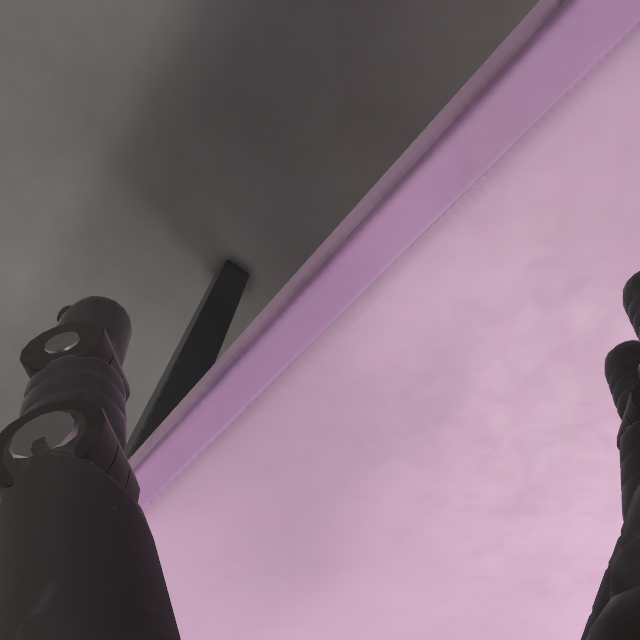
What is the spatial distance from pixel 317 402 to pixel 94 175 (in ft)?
3.315

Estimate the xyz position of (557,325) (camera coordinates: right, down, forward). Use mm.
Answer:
(148, 3, 312)

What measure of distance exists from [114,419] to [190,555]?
0.452 meters

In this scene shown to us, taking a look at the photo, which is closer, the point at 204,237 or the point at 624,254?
the point at 624,254

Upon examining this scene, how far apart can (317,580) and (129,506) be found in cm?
47.9

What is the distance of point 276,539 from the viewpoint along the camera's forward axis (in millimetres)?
467

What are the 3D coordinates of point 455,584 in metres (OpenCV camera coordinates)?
(0.132, 0.258, 0.486)

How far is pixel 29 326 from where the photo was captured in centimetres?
140.7

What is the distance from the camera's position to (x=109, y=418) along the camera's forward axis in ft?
0.336

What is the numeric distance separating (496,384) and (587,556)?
0.227 m

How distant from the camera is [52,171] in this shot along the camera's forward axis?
114.4 centimetres

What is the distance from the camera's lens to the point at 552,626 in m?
0.516

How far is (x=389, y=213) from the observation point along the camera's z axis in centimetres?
26.7

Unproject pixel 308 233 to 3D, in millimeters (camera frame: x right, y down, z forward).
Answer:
(-27, -205, 1181)

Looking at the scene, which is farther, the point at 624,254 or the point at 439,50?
the point at 439,50

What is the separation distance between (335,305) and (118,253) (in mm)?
1092

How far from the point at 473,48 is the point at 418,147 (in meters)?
0.827

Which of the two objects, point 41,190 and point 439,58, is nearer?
point 439,58

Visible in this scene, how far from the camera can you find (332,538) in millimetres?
459

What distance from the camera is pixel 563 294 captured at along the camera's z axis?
0.982 ft

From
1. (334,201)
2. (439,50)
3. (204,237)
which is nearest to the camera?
(439,50)

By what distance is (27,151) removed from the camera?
3.681 ft

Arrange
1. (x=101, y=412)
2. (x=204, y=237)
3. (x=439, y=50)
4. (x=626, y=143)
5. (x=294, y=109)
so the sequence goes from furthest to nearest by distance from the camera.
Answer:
1. (x=204, y=237)
2. (x=294, y=109)
3. (x=439, y=50)
4. (x=626, y=143)
5. (x=101, y=412)
